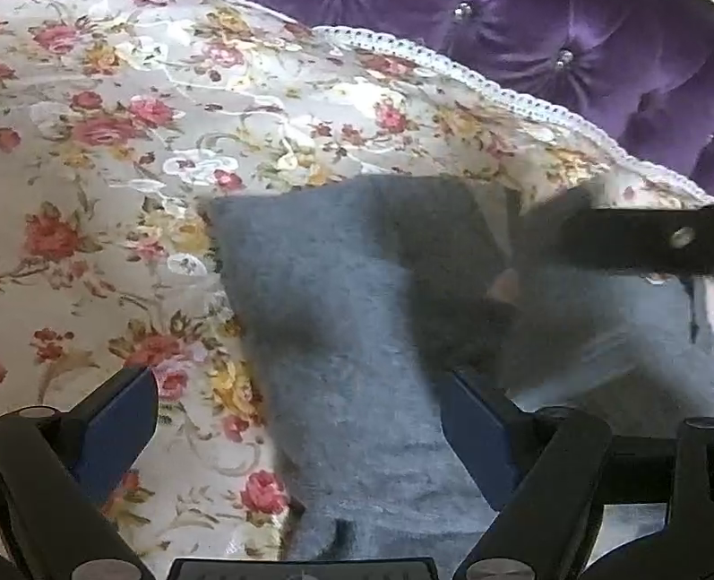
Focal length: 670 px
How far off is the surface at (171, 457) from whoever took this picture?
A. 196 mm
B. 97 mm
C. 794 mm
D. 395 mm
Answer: A. 196 mm
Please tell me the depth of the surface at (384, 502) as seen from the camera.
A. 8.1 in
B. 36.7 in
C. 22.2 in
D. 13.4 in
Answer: A. 8.1 in
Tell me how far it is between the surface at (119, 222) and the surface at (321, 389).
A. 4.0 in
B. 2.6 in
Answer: A. 4.0 in
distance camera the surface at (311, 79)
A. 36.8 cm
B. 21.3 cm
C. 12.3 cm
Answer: A. 36.8 cm
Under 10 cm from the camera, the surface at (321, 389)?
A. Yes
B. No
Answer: B. No
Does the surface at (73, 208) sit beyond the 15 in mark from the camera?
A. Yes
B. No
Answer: B. No
